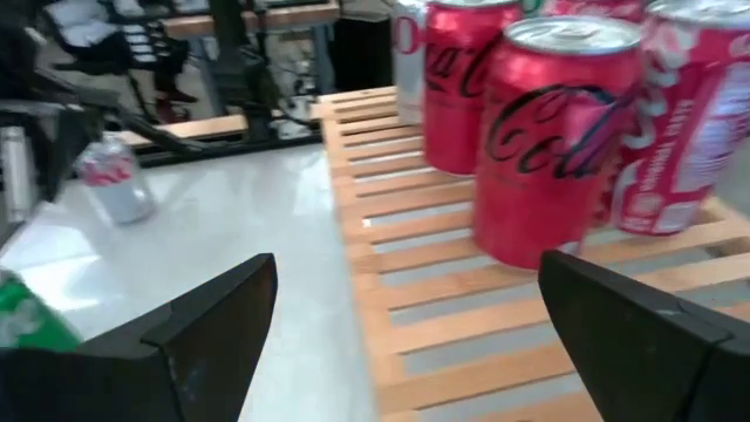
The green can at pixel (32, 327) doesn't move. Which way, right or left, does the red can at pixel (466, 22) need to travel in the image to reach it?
Left.
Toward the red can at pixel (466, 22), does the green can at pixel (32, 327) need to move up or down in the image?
Up.
